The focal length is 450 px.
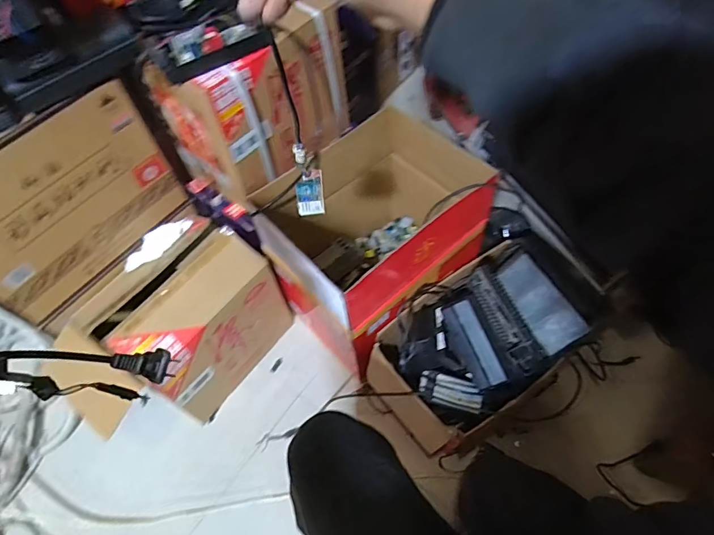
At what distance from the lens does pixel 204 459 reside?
984 millimetres

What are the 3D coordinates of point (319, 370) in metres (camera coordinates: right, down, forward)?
(-0.088, 0.244, 1.066)

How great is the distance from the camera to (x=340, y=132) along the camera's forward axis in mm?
959

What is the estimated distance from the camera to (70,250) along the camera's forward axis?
810mm

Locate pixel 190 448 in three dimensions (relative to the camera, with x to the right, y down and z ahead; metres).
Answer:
(-0.370, 0.401, 1.001)

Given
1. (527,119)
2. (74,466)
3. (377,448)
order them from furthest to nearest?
(74,466) > (377,448) > (527,119)

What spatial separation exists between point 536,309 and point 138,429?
0.897 metres

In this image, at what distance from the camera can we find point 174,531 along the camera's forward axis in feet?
3.023

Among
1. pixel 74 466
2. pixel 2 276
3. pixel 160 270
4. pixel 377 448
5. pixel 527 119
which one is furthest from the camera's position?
pixel 74 466

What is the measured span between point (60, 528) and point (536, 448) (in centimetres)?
100.3

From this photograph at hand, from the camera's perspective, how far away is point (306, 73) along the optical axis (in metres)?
0.797

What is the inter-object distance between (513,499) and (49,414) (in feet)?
3.286

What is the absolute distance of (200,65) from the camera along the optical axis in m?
0.691

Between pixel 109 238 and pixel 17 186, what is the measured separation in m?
0.195

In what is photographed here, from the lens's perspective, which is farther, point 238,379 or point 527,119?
point 238,379

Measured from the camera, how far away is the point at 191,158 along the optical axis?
0.910m

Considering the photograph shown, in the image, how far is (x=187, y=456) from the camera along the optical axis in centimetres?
99.4

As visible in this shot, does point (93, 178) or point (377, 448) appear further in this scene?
point (93, 178)

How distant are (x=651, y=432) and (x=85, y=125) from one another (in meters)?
1.154

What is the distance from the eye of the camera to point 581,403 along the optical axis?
3.061 feet

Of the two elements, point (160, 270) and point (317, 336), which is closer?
point (160, 270)

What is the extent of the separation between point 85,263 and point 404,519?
0.715 metres

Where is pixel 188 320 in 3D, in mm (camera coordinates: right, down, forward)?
(-311, 98, 835)
